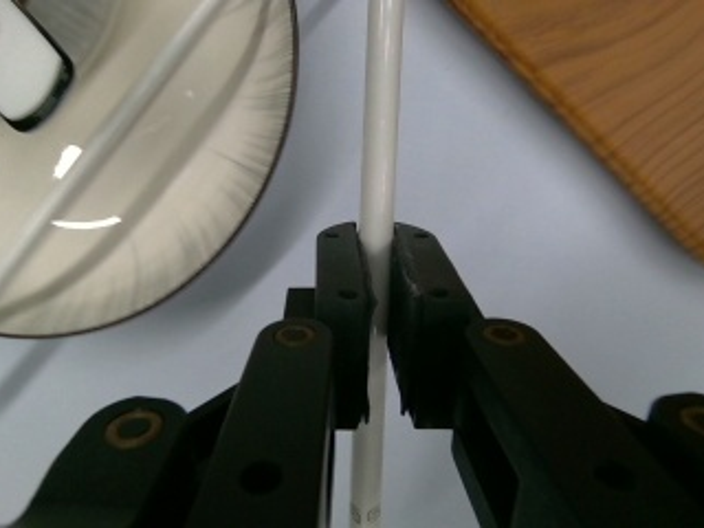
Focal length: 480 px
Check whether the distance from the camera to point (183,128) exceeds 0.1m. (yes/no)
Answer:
Yes.
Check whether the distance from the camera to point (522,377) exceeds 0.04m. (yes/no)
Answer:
Yes.
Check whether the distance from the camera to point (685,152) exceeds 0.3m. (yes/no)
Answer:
No.
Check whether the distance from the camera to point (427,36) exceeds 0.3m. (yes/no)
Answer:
No.
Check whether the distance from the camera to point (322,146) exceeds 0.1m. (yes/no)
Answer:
Yes.
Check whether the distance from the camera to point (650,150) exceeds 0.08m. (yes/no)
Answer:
Yes.
